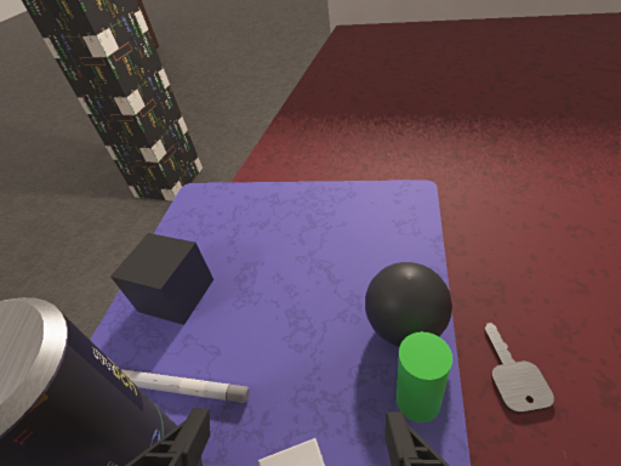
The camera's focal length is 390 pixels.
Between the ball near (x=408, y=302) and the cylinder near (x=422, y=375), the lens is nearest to the cylinder.
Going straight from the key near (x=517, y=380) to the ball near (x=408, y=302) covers 3.0 inches.
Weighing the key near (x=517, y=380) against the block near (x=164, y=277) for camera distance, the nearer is the key.
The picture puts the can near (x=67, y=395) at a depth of 4.4 inches.
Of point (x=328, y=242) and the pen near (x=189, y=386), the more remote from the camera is point (x=328, y=242).
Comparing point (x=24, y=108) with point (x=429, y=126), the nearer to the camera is point (x=429, y=126).
